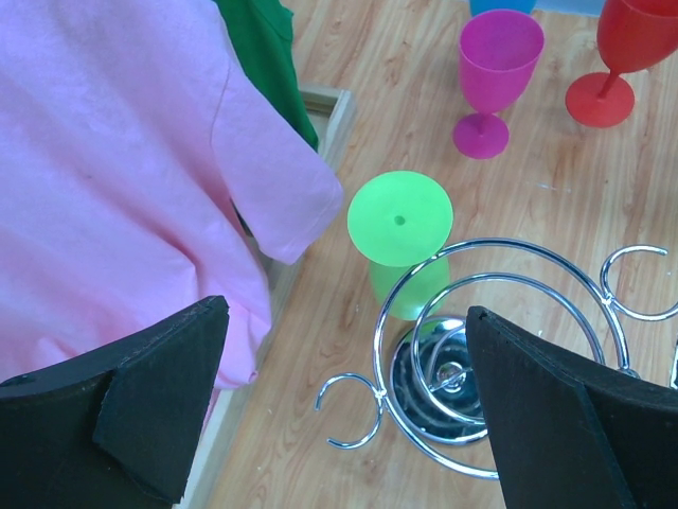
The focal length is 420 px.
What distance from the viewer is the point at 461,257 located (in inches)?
20.78

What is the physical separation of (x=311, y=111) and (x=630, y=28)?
1.309ft

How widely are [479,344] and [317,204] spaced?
0.849 ft

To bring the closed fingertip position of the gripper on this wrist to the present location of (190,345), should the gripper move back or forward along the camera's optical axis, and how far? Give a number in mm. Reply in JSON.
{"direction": "back", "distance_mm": 32}

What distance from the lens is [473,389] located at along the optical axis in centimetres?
46.0

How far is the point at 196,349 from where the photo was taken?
12.2 centimetres

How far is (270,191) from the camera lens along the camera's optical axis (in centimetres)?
33.0

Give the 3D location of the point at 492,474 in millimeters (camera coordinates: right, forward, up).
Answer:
(89, 248, -131)

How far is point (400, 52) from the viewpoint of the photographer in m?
0.65

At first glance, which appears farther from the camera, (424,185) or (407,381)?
(407,381)

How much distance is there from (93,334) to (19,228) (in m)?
0.19

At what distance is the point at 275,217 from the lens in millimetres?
360

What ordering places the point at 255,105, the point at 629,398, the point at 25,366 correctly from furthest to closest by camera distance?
the point at 25,366 > the point at 255,105 > the point at 629,398

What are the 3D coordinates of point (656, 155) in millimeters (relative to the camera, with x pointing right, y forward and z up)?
(399, 525, 132)

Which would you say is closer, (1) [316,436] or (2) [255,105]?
(2) [255,105]

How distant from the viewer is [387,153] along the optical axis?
0.59 metres

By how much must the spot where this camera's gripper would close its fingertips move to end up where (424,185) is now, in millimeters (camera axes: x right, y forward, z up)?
(58, 154, 72)

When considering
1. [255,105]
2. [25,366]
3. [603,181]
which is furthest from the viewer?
[603,181]

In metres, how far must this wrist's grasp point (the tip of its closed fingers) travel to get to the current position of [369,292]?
0.39

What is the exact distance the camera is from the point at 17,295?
0.36 metres

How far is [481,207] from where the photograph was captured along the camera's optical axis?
0.54 metres

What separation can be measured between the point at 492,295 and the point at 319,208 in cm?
25.7

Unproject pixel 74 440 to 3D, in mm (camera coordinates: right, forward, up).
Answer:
(-45, 69, -31)

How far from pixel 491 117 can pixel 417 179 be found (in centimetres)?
34.2

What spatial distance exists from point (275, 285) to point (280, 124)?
0.25 metres

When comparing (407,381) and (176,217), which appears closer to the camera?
(176,217)

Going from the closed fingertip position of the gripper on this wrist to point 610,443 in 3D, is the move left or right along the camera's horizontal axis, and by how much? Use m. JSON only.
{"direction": "right", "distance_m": 0.044}
